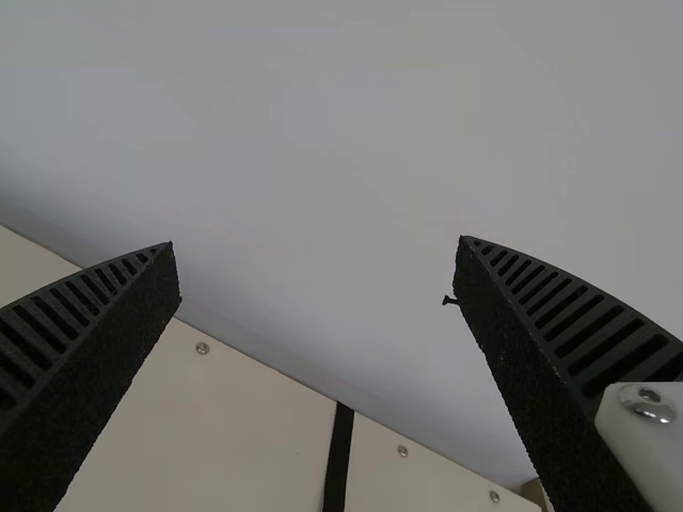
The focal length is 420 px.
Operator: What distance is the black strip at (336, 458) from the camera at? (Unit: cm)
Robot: 42.4 centimetres or so.
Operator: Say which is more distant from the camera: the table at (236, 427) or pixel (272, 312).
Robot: Pixel (272, 312) is further.
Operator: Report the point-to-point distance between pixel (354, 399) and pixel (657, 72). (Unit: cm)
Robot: They're about 44.9 centimetres apart.
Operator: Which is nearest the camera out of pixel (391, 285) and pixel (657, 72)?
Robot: Going with pixel (657, 72).
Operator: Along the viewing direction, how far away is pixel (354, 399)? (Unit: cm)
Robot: That's 53.3 centimetres.
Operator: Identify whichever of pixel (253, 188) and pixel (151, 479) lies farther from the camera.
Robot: My answer is pixel (253, 188).
